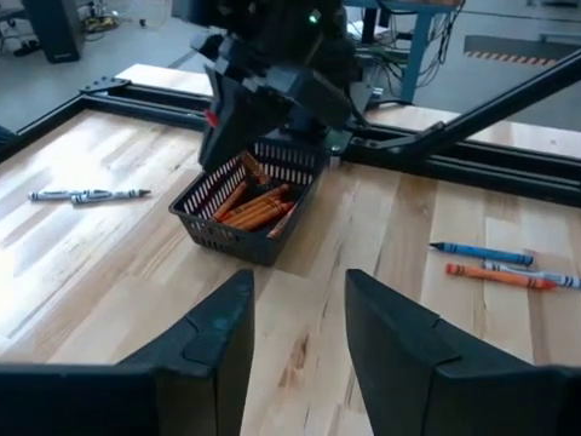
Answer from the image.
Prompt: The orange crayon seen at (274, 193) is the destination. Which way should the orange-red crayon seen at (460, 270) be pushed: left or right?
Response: left

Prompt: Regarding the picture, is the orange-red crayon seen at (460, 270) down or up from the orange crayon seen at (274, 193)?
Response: down

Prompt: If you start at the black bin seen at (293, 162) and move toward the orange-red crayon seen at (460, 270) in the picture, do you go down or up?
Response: down

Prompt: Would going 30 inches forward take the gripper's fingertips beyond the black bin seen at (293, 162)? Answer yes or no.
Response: yes

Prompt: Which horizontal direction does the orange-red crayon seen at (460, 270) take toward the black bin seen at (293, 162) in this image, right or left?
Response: left

